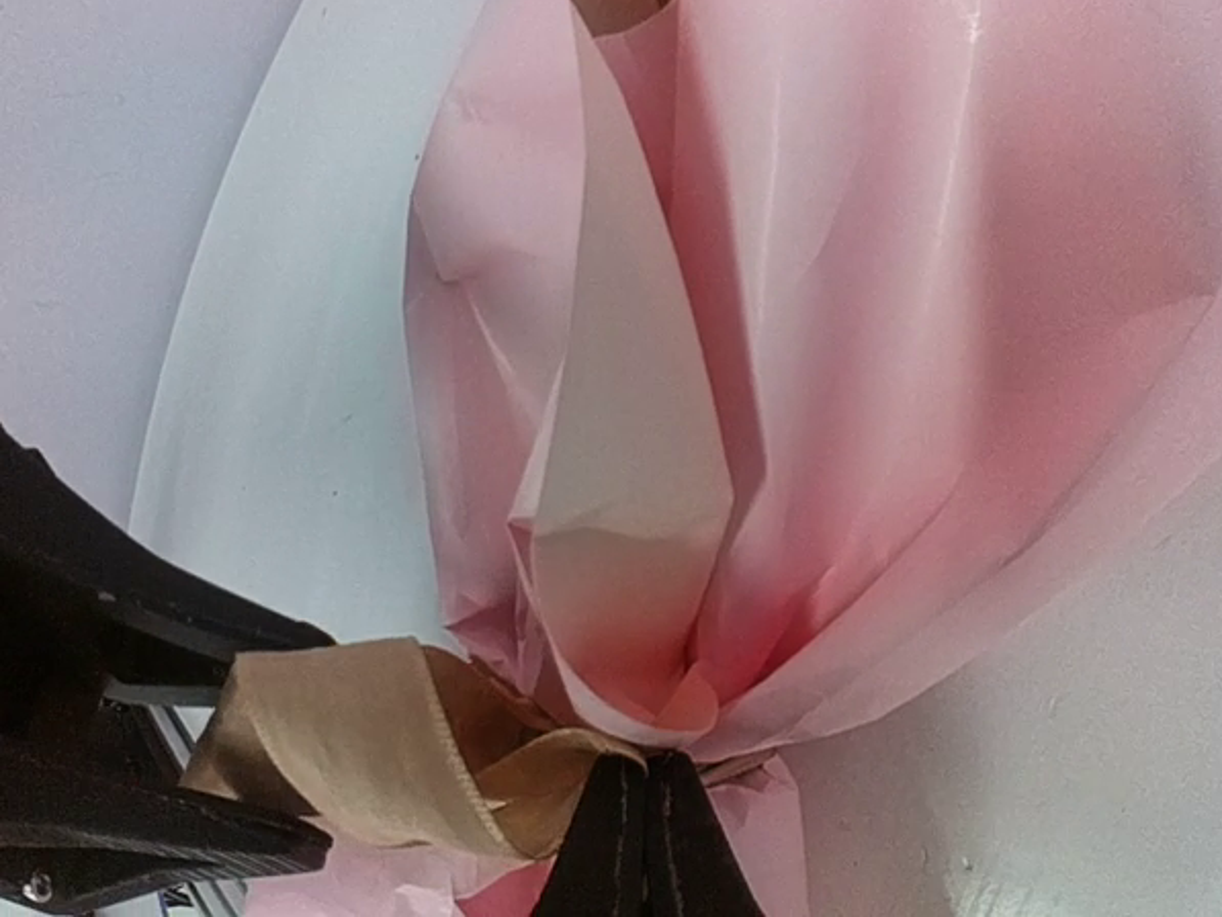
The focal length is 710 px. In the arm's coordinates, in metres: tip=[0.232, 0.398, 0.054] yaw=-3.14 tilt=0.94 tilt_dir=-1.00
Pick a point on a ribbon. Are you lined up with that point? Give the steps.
Ribbon: pixel (348, 744)
Where the gripper would land if lowered straight down: (655, 779)
Offset right in the image ≈ -0.023 m
Offset up in the image ≈ 0.006 m
Image right, in the arm's axes = (cos(yaw), sin(yaw)) = (cos(-3.14), sin(-3.14)) = (-1.000, -0.002)
Image up, in the arm's axes = (-sin(yaw), cos(yaw)) = (0.002, -1.000)
Move = offset right · image right + offset up · image up = -0.023 · (-1.000, -0.002) + 0.006 · (0.002, -1.000) = (0.023, -0.006) m
Target = tip + move = (0.232, 0.398) + (0.023, -0.006) = (0.255, 0.392) m
Distance to move = √(0.023² + (-0.006)²) = 0.024 m
Lined up (within 0.02 m)? 0.024 ≥ 0.02, so no
